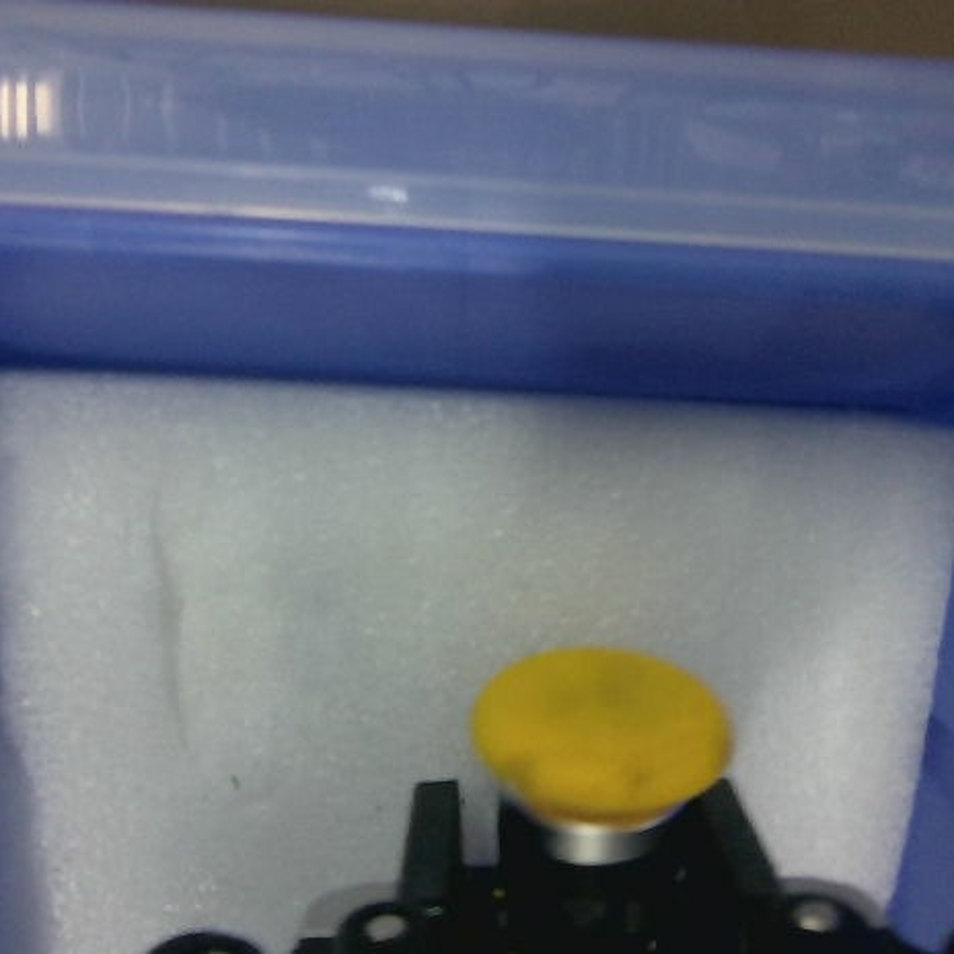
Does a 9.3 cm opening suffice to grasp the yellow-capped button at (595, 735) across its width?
yep
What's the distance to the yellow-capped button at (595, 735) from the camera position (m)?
It's about 0.15 m away.
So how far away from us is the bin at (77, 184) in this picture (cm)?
Depth: 11 cm.
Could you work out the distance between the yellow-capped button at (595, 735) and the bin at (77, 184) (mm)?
About 105 mm apart.
